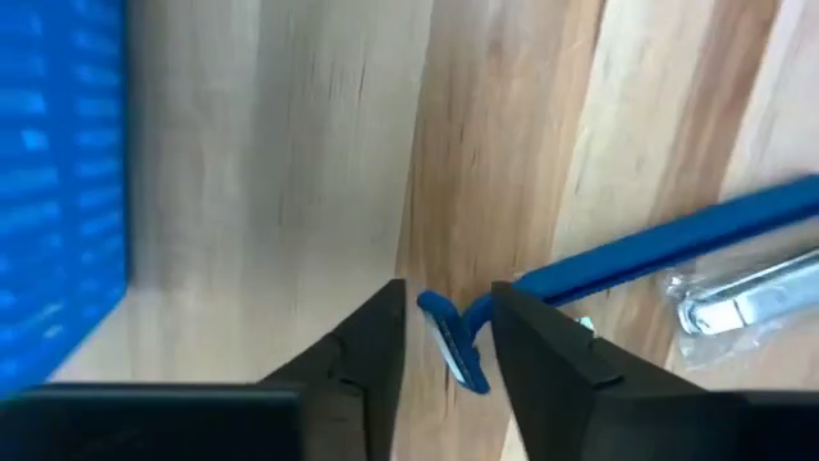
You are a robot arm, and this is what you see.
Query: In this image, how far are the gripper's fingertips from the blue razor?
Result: 0.083 m
